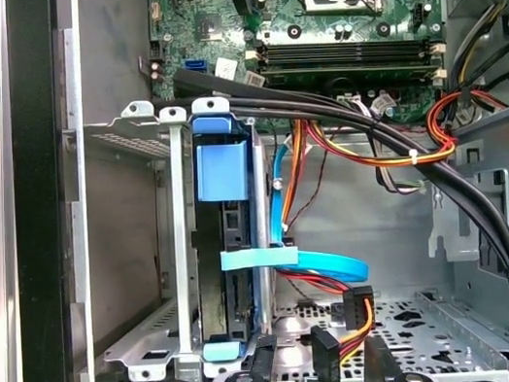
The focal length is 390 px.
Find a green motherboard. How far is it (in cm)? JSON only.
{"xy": [300, 47], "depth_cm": 31.2}
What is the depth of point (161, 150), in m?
0.273
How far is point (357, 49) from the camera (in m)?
0.313
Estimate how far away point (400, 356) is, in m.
0.216
